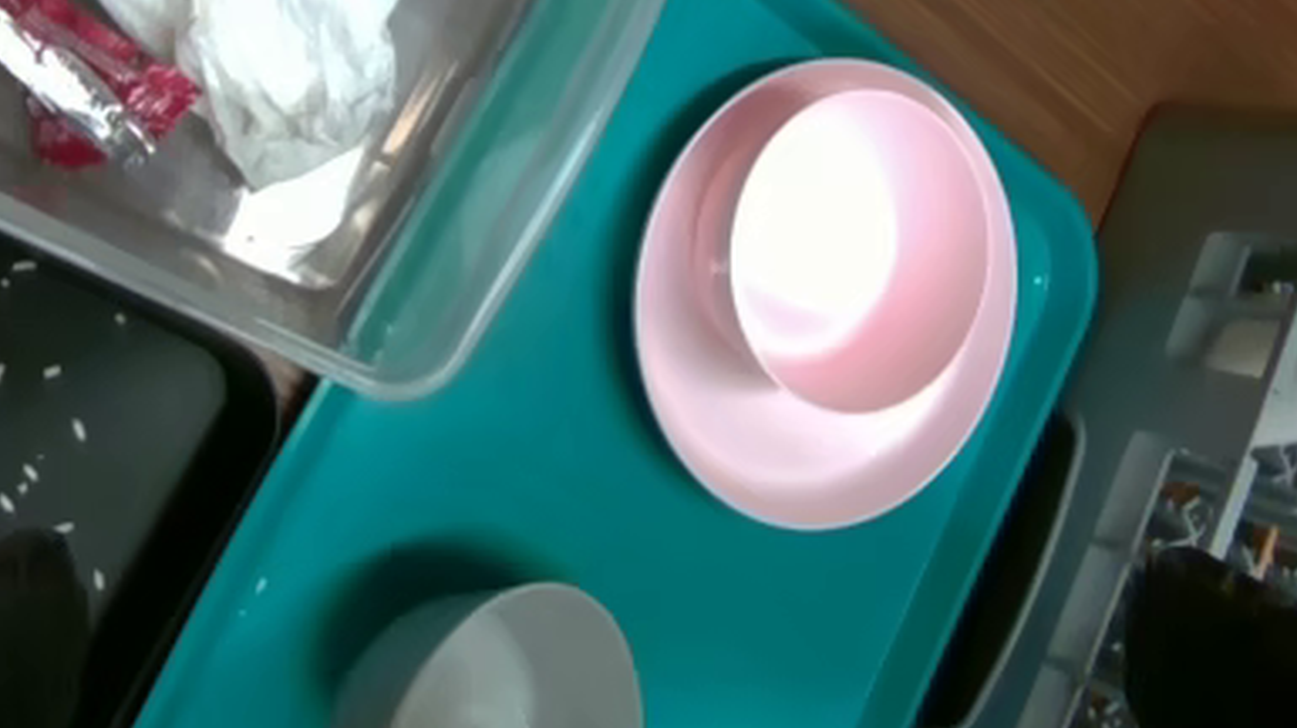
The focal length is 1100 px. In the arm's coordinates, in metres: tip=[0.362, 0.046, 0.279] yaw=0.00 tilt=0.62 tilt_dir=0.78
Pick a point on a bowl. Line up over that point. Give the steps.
Bowl: at (490, 709)
Where the gripper would land: (235, 296)
Gap right in the image: about 0.093 m
Gap up in the image: about -0.159 m
Image right, in the arm's axes = (cos(yaw), sin(yaw)) = (cos(0.00), sin(0.00)) = (1.000, 0.000)
Image up, in the arm's axes = (-sin(yaw), cos(yaw)) = (0.000, 1.000)
Move = gap right * image right + gap up * image up = 0.093 * (1.000, 0.000) + (-0.159) * (0.000, 1.000) = (0.093, -0.159) m
New position = tip + move = (0.362, 0.046) + (0.093, -0.159) = (0.455, -0.113) m
Length of the move = sqrt(0.093^2 + (-0.159)^2) = 0.184 m
Lined up already (within 0.02 m)? 0.184 >= 0.02, so no
